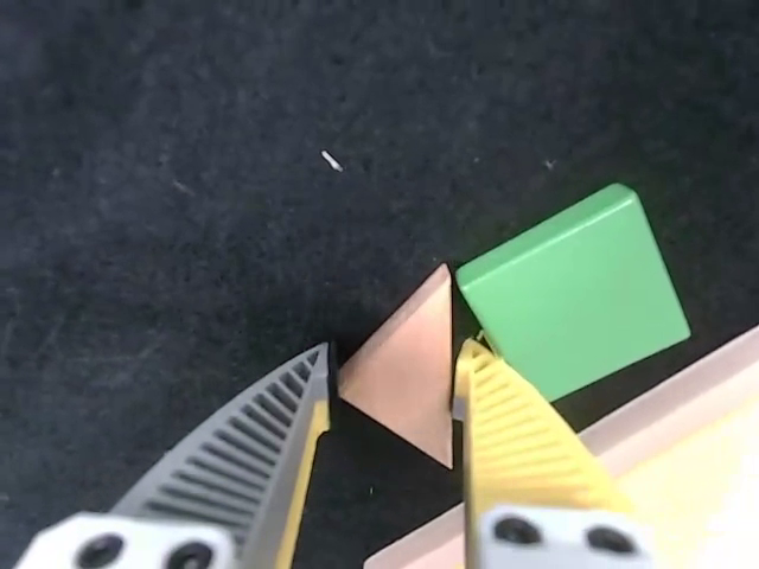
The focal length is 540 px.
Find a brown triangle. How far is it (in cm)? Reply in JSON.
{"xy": [403, 391], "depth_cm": 11.6}
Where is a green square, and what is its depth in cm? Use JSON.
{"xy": [568, 296], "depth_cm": 10.6}
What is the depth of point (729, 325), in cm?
11.8
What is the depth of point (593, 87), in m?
0.097
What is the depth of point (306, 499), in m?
0.138
